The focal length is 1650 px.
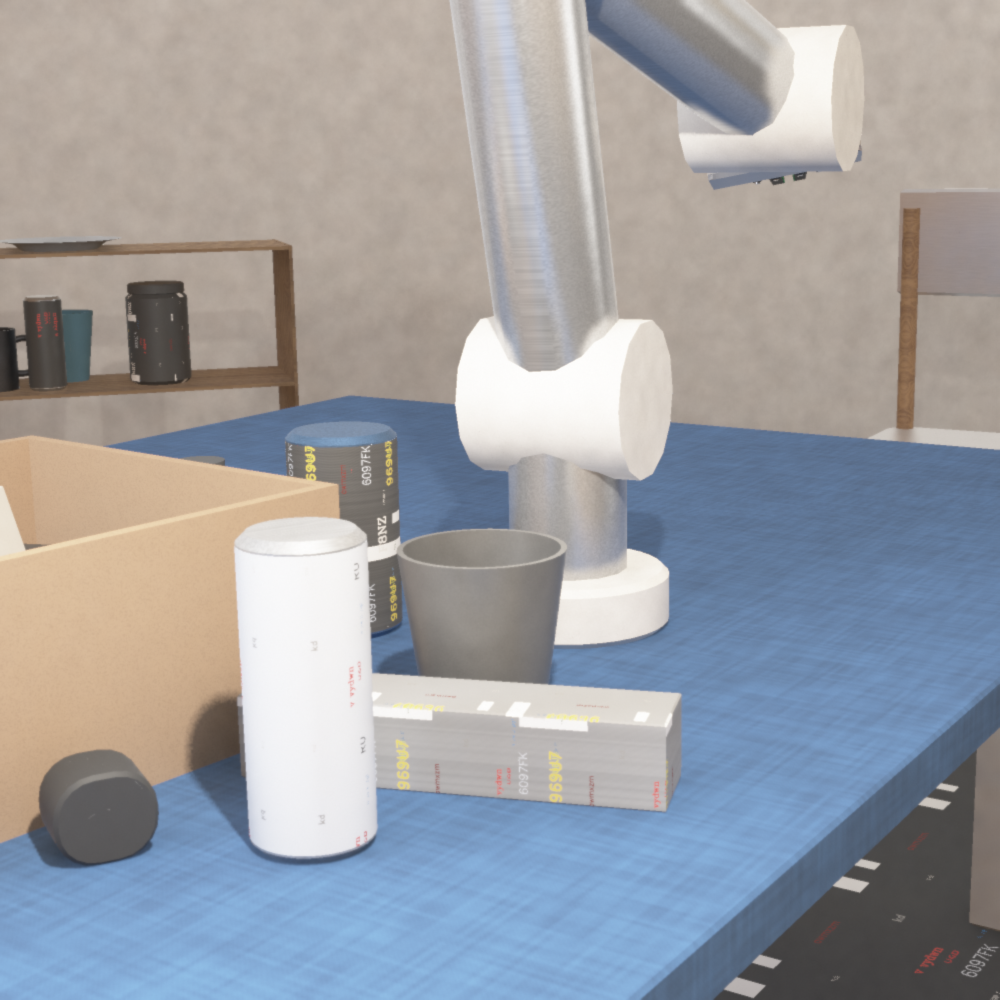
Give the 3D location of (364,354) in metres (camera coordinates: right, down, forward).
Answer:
(-0.317, -0.341, 3.860)

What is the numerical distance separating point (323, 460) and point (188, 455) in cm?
67.3

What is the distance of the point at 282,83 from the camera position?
12.114ft

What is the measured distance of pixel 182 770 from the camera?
30.23 inches

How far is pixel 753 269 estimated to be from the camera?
4.063 m

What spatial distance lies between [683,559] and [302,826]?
21.30 inches

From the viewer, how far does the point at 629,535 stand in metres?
1.228

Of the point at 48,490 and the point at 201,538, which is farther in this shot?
the point at 48,490

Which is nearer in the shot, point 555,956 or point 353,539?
point 555,956

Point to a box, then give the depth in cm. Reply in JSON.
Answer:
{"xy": [524, 741], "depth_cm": 72.3}

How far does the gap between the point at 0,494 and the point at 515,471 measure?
30.8 centimetres

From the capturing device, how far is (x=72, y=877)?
660 millimetres

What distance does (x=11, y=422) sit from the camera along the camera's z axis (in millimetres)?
3688

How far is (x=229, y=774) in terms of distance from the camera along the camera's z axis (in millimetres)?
767

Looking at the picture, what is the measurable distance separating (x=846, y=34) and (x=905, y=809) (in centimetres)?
52.0

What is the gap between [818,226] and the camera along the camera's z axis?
4.084 meters

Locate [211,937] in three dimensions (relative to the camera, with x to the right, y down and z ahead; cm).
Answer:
(-10.6, 16.1, 60.7)

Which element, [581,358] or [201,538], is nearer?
[201,538]

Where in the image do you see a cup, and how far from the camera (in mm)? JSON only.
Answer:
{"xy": [483, 603], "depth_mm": 777}
